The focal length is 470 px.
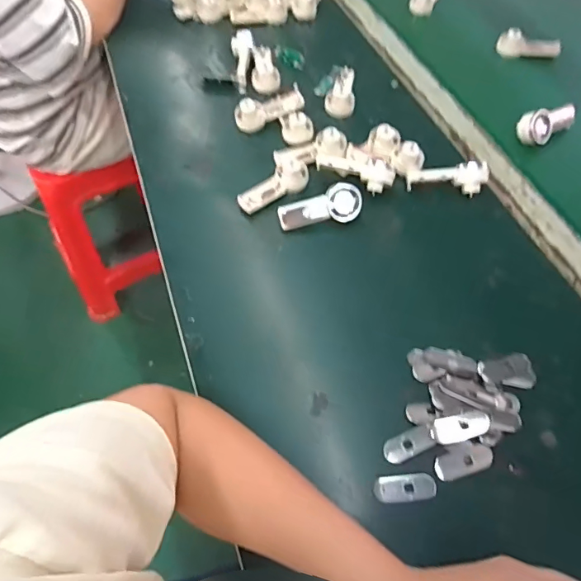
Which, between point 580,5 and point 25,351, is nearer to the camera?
point 580,5

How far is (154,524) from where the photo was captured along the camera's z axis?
0.886 feet

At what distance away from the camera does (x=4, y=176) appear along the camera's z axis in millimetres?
1520

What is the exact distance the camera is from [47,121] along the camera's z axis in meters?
0.873

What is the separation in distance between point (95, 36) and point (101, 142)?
0.215m

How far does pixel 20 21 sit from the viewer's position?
676 millimetres

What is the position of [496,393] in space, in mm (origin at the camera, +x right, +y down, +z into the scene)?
(188, 94, 431)

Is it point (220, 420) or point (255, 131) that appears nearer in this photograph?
point (220, 420)

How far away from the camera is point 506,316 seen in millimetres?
491

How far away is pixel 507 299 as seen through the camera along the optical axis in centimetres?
49.8

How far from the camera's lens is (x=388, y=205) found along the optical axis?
1.836 ft

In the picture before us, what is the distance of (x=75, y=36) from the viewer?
0.705 metres

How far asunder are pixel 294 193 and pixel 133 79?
0.338m

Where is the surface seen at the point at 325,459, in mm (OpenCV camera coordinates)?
(37, 177, 495)

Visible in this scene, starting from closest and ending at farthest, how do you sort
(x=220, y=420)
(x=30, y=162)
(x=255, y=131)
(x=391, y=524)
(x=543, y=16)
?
1. (x=220, y=420)
2. (x=391, y=524)
3. (x=255, y=131)
4. (x=543, y=16)
5. (x=30, y=162)

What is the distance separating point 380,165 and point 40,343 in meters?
1.119

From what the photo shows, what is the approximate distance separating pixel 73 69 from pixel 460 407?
731mm

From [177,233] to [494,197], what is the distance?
38.3 centimetres

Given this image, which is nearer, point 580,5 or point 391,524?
point 391,524

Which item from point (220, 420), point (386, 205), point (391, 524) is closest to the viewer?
point (220, 420)

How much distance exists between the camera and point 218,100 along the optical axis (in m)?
0.684

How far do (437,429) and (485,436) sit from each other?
4.4 cm

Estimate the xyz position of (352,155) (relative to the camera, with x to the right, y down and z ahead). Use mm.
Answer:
(77, -167, 586)
